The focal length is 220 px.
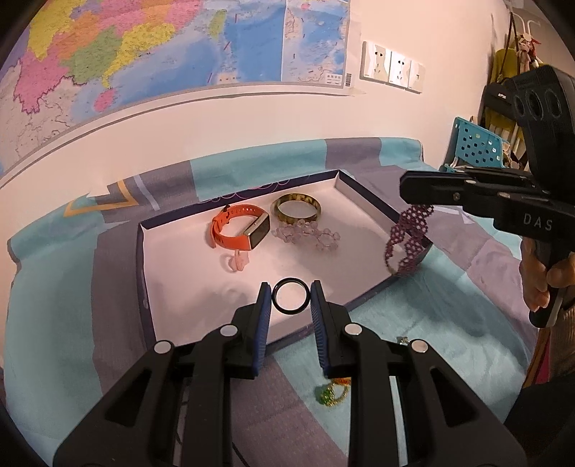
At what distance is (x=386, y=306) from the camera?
19.5 centimetres

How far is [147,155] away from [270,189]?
199mm

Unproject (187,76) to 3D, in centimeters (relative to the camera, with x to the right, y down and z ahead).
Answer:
(-14.4, -22.0, 23.1)

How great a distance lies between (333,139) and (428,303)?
0.351 metres

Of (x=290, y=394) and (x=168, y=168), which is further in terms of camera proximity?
(x=168, y=168)

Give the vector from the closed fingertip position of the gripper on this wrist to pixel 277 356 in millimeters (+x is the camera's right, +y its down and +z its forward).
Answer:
(-9, 65, 27)

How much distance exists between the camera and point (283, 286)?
128mm

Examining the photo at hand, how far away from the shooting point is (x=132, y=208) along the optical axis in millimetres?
286

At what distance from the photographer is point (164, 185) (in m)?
0.296

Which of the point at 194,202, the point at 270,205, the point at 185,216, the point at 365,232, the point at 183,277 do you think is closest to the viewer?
the point at 183,277

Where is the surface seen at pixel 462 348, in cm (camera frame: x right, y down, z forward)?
(17.9, 12.0, 15.1)

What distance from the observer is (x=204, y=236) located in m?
0.249

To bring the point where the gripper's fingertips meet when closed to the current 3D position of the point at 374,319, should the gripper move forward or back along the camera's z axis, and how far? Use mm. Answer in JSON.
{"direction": "forward", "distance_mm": 54}

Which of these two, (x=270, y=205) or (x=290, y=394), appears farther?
(x=270, y=205)

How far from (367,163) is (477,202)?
1.373ft

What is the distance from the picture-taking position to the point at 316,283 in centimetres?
11.7

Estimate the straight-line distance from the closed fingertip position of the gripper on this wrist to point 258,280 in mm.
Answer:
87

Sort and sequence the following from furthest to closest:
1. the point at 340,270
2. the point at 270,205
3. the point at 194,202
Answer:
the point at 194,202 → the point at 270,205 → the point at 340,270

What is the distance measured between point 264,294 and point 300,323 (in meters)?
0.091

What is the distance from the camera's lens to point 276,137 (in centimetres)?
36.4

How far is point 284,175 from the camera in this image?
0.393 metres

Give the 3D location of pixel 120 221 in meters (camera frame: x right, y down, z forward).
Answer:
(-0.272, -0.018, 0.281)

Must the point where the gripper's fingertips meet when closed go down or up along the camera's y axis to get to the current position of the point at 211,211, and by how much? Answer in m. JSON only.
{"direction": "up", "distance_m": 0.061}

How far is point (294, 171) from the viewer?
15.70 inches

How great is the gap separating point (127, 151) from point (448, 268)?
48.3 centimetres

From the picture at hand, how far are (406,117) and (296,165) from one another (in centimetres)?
37.2

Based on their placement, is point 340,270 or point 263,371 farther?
point 340,270
